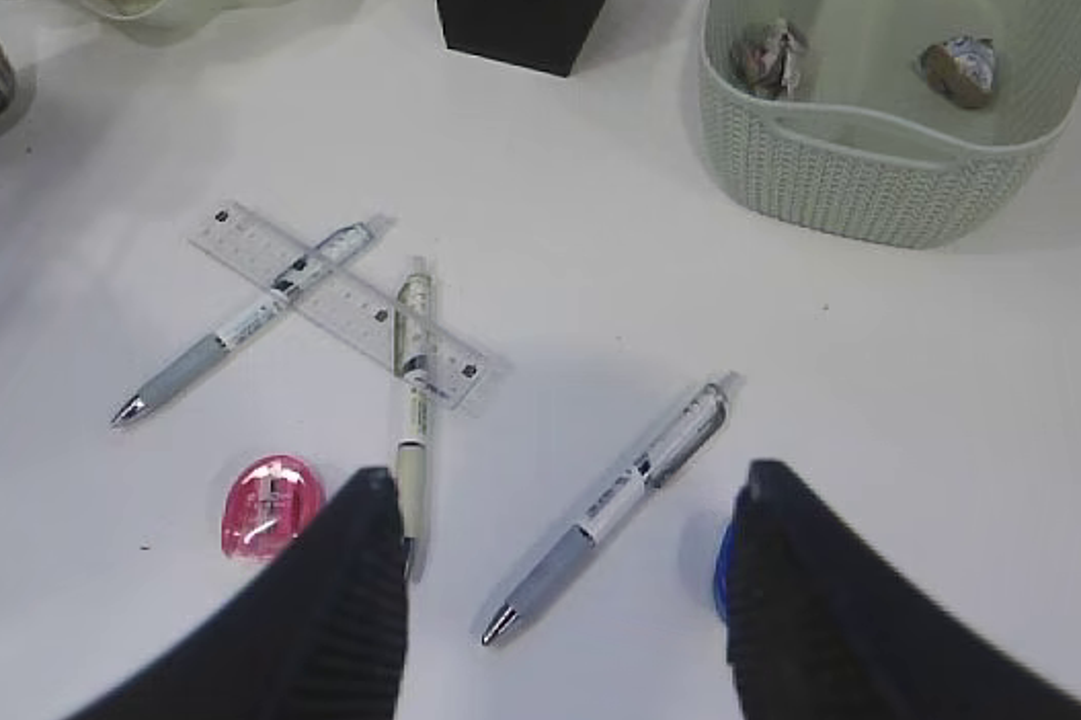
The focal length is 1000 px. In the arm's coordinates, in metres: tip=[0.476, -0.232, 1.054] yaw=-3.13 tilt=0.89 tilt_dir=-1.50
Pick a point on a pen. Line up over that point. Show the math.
Pen: at (700, 417)
Going straight down, the gripper lands at: (602, 688)
Offset right in the picture ≈ 0.044 m
Offset up in the picture ≈ 0.102 m
Picture right, in the arm's axes = (cos(yaw), sin(yaw)) = (cos(-3.13), sin(-3.13)) = (-1.000, -0.012)
Picture up, in the arm's axes = (-sin(yaw), cos(yaw)) = (0.012, -1.000)
Move = offset right × picture right + offset up × picture up = 0.044 × (-1.000, -0.012) + 0.102 × (0.012, -1.000) = (-0.043, -0.103) m
New position = tip + move = (0.476, -0.232) + (-0.043, -0.103) = (0.433, -0.335) m
Distance to move = √((-0.043)² + (-0.103)²) = 0.112 m
Lined up to begin with (within 0.02 m)? 0.112 ≥ 0.02, so no
